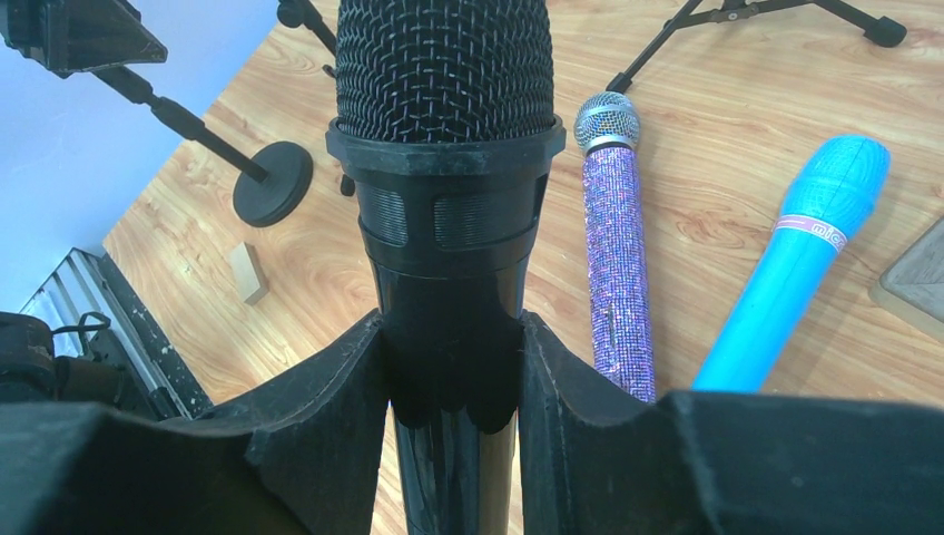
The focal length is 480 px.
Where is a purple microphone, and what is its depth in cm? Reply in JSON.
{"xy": [608, 119], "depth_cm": 35.6}
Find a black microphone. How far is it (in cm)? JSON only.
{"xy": [446, 136], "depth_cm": 9.0}
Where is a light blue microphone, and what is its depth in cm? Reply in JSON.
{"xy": [834, 192], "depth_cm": 27.8}
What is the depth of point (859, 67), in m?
0.341
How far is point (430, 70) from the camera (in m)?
0.086
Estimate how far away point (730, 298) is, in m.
0.316
